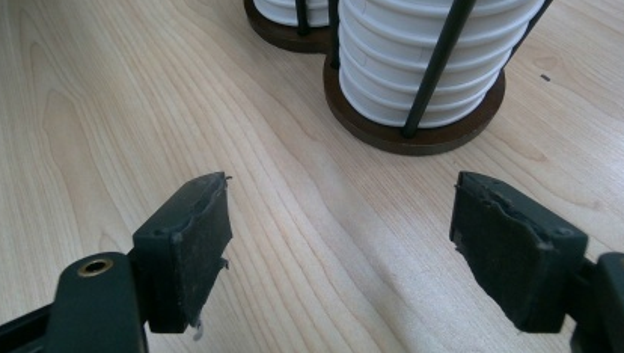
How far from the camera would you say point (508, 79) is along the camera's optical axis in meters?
0.20

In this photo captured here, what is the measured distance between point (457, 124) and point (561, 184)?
0.205 feet

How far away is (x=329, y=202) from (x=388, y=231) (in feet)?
0.11

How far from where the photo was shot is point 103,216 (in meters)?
0.18

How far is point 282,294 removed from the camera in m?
0.16

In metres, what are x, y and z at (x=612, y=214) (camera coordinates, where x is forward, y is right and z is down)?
(0.162, 0.151, 0.019)

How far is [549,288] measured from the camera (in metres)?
0.07

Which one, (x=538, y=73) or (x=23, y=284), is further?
(x=538, y=73)

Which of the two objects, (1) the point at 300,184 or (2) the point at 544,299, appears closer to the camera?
(2) the point at 544,299

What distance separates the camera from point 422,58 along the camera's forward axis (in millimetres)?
134

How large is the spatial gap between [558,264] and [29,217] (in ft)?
0.81

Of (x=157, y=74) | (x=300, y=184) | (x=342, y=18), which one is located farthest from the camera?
(x=157, y=74)

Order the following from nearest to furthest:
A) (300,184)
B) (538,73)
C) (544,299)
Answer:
(544,299) → (300,184) → (538,73)

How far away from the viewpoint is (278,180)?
0.19 m

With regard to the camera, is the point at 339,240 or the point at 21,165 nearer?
the point at 339,240

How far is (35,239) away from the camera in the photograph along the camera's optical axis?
0.599ft

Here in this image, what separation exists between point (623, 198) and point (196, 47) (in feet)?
0.91

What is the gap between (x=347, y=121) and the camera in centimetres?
18.8

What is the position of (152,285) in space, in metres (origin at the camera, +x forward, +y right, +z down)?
(0.067, -0.032, 0.022)

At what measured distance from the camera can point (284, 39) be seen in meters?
0.22

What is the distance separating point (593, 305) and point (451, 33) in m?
0.09

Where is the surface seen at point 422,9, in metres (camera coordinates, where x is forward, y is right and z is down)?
(0.115, 0.039, -0.059)

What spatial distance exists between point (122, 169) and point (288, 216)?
0.11 meters
